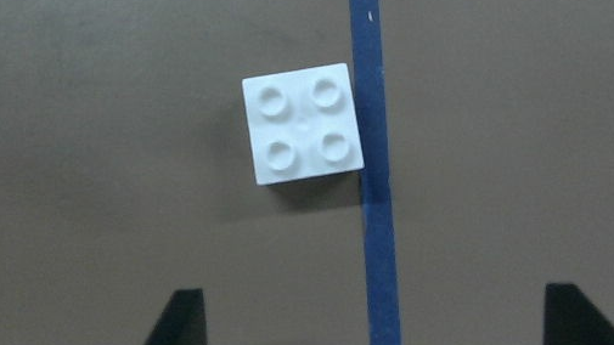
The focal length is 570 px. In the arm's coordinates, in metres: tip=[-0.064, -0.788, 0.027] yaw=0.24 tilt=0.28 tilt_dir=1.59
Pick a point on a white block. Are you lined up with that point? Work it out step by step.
White block: pixel (300, 119)
Going straight down, the gripper lands at: (363, 289)
Gap right in the image: about -0.019 m
Gap up in the image: about 0.051 m
Image right, in the arm's axes = (cos(yaw), sin(yaw)) = (cos(0.24), sin(0.24)) = (0.971, 0.238)
Image up, in the arm's axes = (-sin(yaw), cos(yaw)) = (-0.238, 0.971)
Move = gap right * image right + gap up * image up = -0.019 * (0.971, 0.238) + 0.051 * (-0.238, 0.971) = (-0.031, 0.045) m
Goal = tip + move = (-0.064, -0.788) + (-0.031, 0.045) = (-0.095, -0.743) m
Length of the move = sqrt((-0.031)^2 + 0.045^2) = 0.055 m
Lined up (within 0.02 m)? 0.055 >= 0.02, so no
